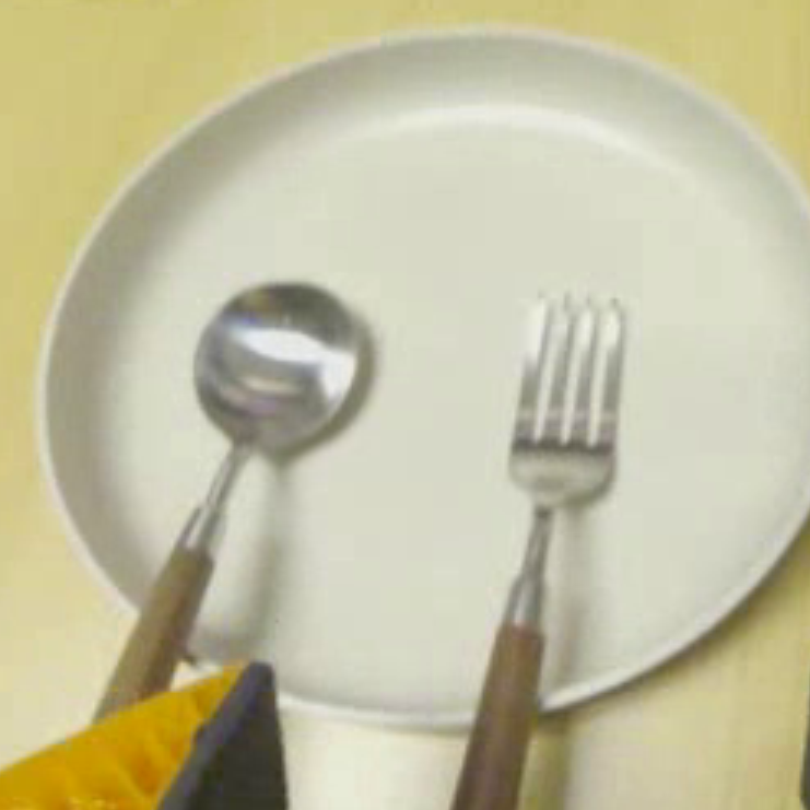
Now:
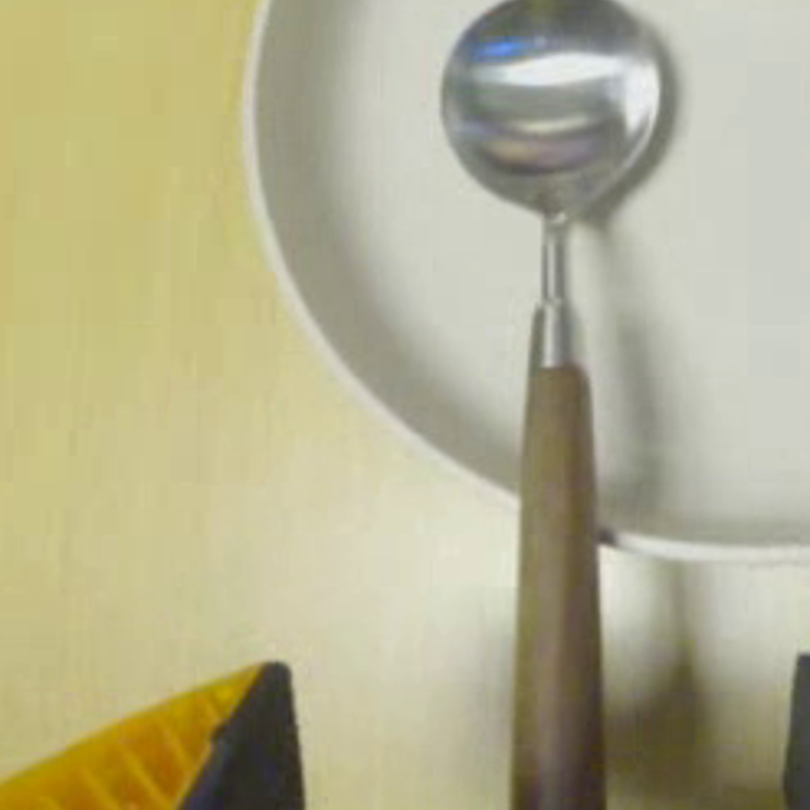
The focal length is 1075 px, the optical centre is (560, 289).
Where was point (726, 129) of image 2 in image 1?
[396, 420]
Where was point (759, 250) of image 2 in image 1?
[391, 510]
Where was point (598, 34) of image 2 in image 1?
[324, 329]
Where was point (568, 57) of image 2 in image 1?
[297, 339]
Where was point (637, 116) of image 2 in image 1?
[332, 395]
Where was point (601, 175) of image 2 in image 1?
[292, 430]
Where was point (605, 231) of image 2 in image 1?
[282, 470]
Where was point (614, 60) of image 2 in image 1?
[329, 351]
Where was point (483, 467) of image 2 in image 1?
[143, 620]
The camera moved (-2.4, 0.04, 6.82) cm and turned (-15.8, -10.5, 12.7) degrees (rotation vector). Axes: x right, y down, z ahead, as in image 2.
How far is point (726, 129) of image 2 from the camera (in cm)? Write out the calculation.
Match in image 1: (396, 420)
Lens distortion: too large to triangulate
Depth ≈ 20.7 cm
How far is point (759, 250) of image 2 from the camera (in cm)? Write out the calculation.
Match in image 1: (391, 510)
Lens distortion: too large to triangulate
Depth ≈ 19.8 cm
